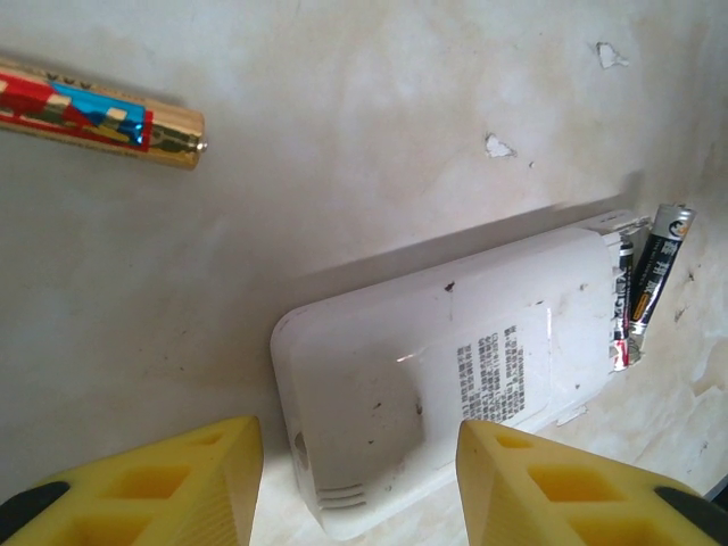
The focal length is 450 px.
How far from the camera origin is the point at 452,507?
0.136 meters

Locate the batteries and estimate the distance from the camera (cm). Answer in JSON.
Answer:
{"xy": [651, 273], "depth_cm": 13.5}

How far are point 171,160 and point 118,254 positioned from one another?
2.0 cm

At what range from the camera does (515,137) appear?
0.121 meters

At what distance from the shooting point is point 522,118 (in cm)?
12.1

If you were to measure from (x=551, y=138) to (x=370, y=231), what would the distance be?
0.065 m

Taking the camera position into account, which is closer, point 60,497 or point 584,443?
point 60,497

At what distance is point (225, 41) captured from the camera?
8.2 centimetres

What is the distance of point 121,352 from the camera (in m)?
0.083

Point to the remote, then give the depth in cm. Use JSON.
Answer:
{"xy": [455, 375], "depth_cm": 10.1}

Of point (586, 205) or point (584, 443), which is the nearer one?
point (586, 205)

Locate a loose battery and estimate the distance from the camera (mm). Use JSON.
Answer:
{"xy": [108, 114], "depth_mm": 67}

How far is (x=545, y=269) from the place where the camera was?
111mm

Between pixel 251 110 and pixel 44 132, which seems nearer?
pixel 44 132

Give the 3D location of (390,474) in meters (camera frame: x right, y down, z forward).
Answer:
(0.008, 0.043, 0.098)

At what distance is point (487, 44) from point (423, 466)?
10.3cm

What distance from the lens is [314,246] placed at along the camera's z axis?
0.098 m

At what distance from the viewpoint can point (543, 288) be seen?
111 millimetres

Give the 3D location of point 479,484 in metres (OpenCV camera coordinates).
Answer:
(0.022, 0.037, 0.079)

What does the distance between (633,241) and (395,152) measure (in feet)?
0.279
